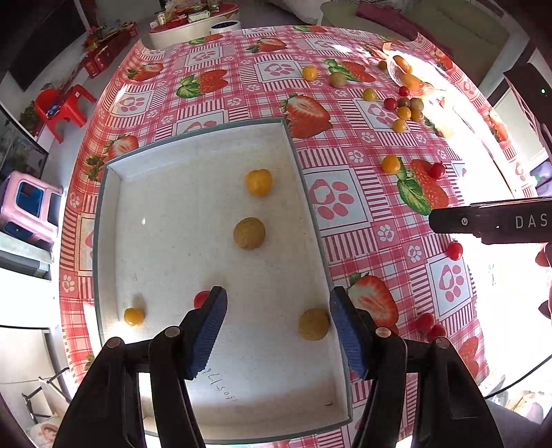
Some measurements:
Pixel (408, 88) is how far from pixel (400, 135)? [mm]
129mm.
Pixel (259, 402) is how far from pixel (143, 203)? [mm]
227mm.
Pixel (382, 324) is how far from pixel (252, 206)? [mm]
166mm.
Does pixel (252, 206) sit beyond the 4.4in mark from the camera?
Yes.
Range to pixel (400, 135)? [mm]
232mm.
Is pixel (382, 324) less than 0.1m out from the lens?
No.
